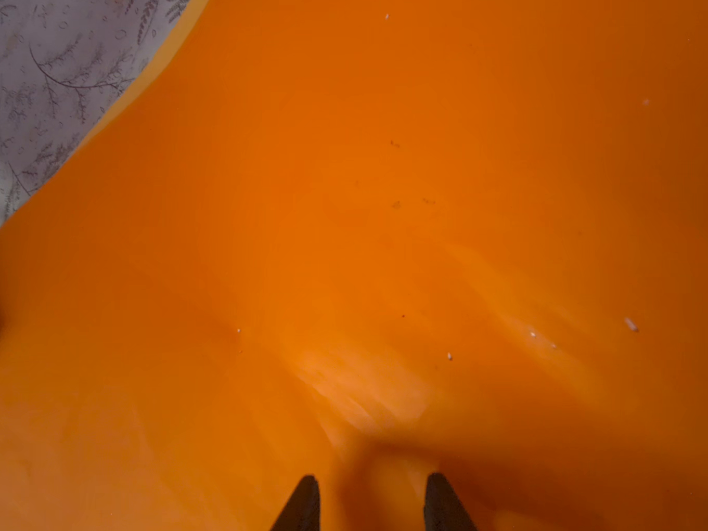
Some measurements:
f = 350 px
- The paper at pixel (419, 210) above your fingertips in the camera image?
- yes
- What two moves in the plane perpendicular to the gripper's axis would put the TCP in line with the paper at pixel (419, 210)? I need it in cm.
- right 1.6 cm, up 6.2 cm
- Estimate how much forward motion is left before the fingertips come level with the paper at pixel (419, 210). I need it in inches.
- ~1.8 in
